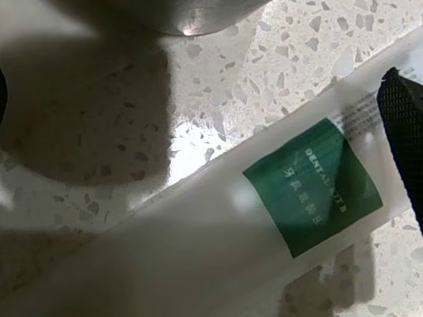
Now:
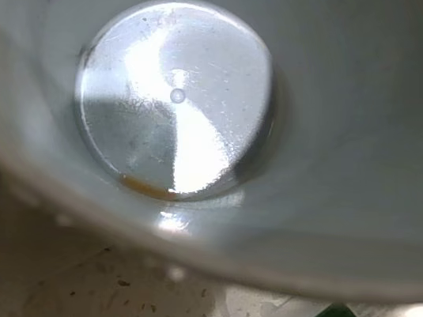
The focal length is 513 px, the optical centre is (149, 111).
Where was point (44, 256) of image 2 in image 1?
[56, 79]
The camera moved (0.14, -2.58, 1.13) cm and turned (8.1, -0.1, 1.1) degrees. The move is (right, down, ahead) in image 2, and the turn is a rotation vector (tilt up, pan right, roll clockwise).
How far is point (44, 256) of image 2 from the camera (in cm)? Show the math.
In image 1: (56, 79)
Lens distortion: small
Without the rotation = (56, 79) rotated by (-8.1, 0.1, -1.1) degrees = (57, 153)
Disparity in y = 153 - 256 = -103 px
Pixels from centre = 153 - 111 = 42 px
Depth = (focal length · move down - pixels from centre · move ahead) / disparity = (513 · (-2.58) - 42 · 1.13) / (-103) = (-1323.54 - 47.46) / (-103) = -1371 / (-103) = 13.3 cm
